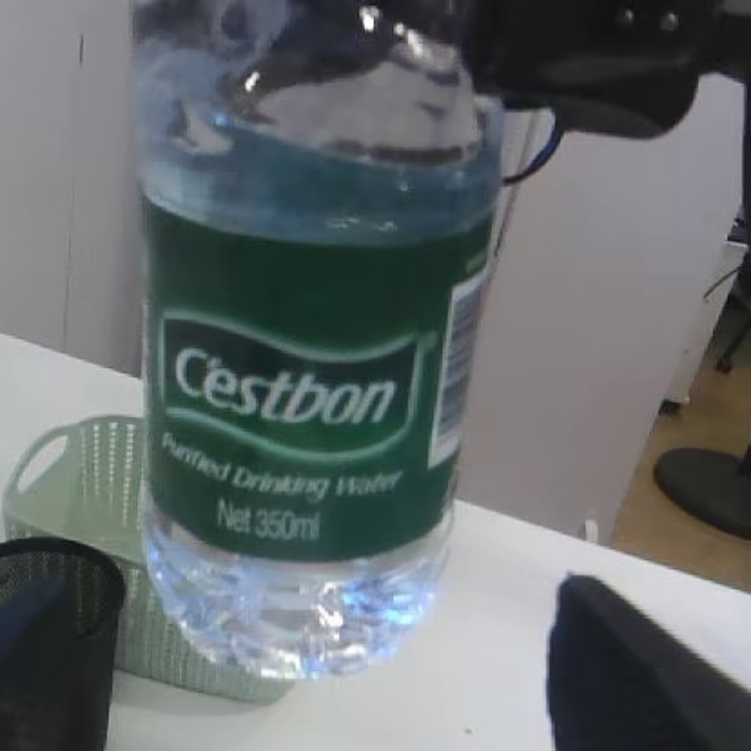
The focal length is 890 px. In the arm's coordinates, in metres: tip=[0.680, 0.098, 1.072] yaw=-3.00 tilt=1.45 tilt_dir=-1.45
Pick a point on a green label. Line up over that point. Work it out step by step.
Green label: at (309, 363)
Spot straight below the gripper: below the image
Error right in the image ≈ -0.002 m
Error up in the image ≈ 0.056 m
Image right, in the arm's axes = (cos(yaw), sin(yaw)) = (cos(-3.00), sin(-3.00)) = (-0.990, -0.141)
Image up, in the arm's axes = (-sin(yaw), cos(yaw)) = (0.141, -0.990)
Move = error right × image right + error up × image up = -0.002 × (-0.990, -0.141) + 0.056 × (0.141, -0.990) = (0.010, -0.055) m
Goal = tip + move = (0.680, 0.098) + (0.010, -0.055) = (0.690, 0.043) m
Distance to move = √(0.010² + (-0.055)²) = 0.056 m
Lined up before the move (within 0.02 m)? 0.056 ≥ 0.02, so no
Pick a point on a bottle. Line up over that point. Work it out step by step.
Bottle: at (321, 144)
Spot straight below the gripper: below the image
Error right in the image ≈ -0.007 m
Error up in the image ≈ 0.064 m
Image right, in the arm's axes = (cos(yaw), sin(yaw)) = (cos(-3.00), sin(-3.00)) = (-0.990, -0.141)
Image up, in the arm's axes = (-sin(yaw), cos(yaw)) = (0.141, -0.990)
Move = error right × image right + error up × image up = -0.007 × (-0.990, -0.141) + 0.064 × (0.141, -0.990) = (0.016, -0.062) m
Goal = tip + move = (0.680, 0.098) + (0.016, -0.062) = (0.696, 0.036) m
Distance to move = √(0.016² + (-0.062)²) = 0.064 m
Lined up before the move (within 0.02 m)? 0.064 ≥ 0.02, so no
